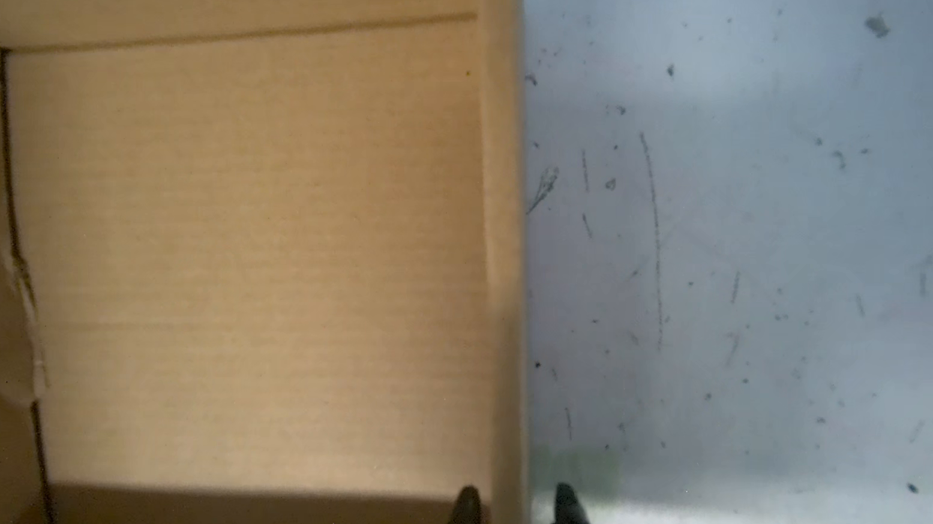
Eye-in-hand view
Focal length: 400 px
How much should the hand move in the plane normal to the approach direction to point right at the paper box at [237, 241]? left: 75 millimetres, up: 45 millimetres
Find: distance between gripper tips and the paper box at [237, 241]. 96 millimetres
